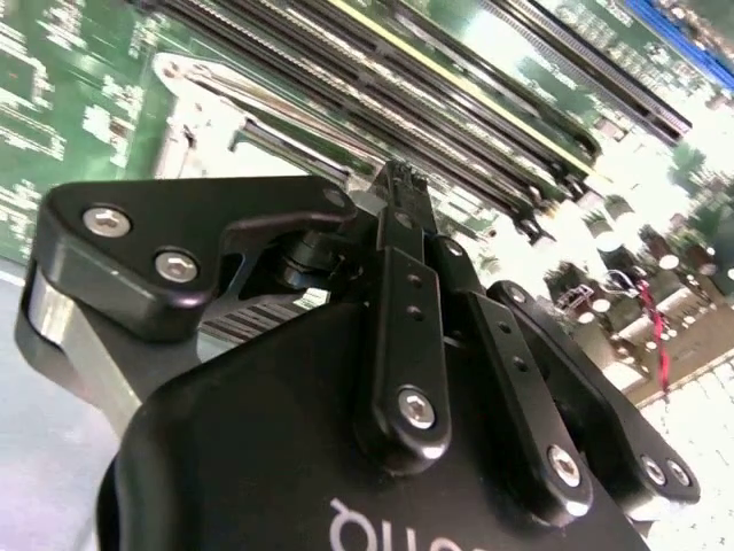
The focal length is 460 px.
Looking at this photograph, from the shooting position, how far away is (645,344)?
0.626 ft

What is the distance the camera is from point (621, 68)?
13.1cm

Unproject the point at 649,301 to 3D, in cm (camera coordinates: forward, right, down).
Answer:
(16.4, 10.4, 1.0)

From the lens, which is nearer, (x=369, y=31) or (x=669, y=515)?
(x=669, y=515)

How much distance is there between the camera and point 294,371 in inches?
2.86

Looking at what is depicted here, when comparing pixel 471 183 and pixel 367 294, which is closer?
pixel 367 294

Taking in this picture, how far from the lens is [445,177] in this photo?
0.162m

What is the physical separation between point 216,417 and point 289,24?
11.7 cm

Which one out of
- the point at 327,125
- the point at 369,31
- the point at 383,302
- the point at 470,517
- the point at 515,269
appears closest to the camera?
the point at 470,517

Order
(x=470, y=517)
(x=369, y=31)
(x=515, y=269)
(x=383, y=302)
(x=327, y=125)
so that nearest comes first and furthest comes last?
(x=470, y=517), (x=383, y=302), (x=369, y=31), (x=327, y=125), (x=515, y=269)

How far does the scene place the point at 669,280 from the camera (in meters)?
0.179

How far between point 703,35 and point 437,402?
0.108 m

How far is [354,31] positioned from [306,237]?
6.7cm

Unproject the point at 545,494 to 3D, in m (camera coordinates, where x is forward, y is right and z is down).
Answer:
(0.069, 0.027, 0.033)

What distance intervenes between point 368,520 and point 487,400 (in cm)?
3.7

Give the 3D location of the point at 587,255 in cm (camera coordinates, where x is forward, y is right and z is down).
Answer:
(18.4, 9.1, -0.7)

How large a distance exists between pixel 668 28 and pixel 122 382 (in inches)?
6.28

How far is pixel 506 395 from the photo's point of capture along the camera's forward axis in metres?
0.082

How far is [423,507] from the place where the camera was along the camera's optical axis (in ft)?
0.209

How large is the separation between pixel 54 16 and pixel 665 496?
0.660ft

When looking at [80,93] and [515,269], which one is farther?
[515,269]

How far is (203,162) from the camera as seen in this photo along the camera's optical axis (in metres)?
0.159

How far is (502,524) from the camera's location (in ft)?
0.221
